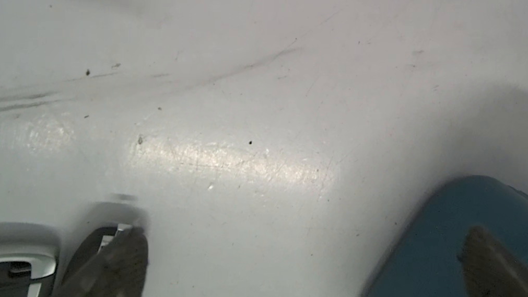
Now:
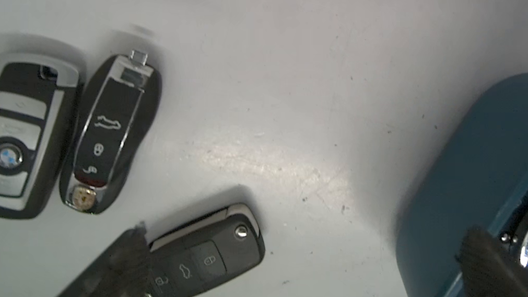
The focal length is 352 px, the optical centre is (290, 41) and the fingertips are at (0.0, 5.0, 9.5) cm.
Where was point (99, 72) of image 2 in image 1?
[81, 251]
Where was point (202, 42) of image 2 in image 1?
[188, 196]
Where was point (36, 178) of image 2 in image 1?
out of view
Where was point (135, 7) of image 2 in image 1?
[116, 178]
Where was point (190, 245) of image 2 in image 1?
out of view
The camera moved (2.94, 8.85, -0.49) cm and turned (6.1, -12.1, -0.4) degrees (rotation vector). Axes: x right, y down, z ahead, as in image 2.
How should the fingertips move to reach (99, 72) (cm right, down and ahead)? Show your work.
Match in image 1: (81, 251)
Lens distortion: small
Corrected for the turn = (81, 251) rotated by (-6.1, 12.1, 0.4) degrees = (160, 280)
Shift in y = 280 - 72 = 208 px
Pixels from centre = 280 - 41 = 239 px
Depth = (focal length * move down - pixels from centre * move ahead) / shift = (352 * 8.85 - 239 * (-0.49)) / 208 = (3115.2 - (-117.11)) / 208 = 3232.31 / 208 = 15.5 cm
Right of the camera = (x - centre x) * depth / focal length = (99 - 290) * 15.5 / 352 = -8.4 cm
Down from the camera = (y - centre y) * depth / focal length = (72 - 41) * 15.5 / 352 = 1.4 cm
From the fingertips = (right, down, depth) - fingertips = (-8.4, 1.4, 15.5) - (0.0, 5.0, 9.5) = (-8.4, -3.6, 6.0) cm
Is that point where the fingertips would close? no
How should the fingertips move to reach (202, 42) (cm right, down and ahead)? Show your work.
Match in image 1: (188, 196)
Lens distortion: small
Corrected for the turn = (188, 196) rotated by (-6.1, 12.1, 0.4) degrees = (261, 236)
Shift in y = 236 - 42 = 194 px
Pixels from centre = 236 - 41 = 195 px
Depth = (focal length * move down - pixels from centre * move ahead) / shift = (352 * 8.85 - 195 * (-0.49)) / 194 = (3115.2 - (-95.55)) / 194 = 3210.75 / 194 = 16.6 cm
Right of the camera = (x - centre x) * depth / focal length = (202 - 290) * 16.6 / 352 = -4.2 cm
Down from the camera = (y - centre y) * depth / focal length = (42 - 41) * 16.6 / 352 = 0.0 cm
From the fingertips = (right, down, depth) - fingertips = (-4.2, 0.0, 16.6) - (0.0, 5.0, 9.5) = (-4.2, -5.0, 7.1) cm
Is that point where the fingertips would close? no
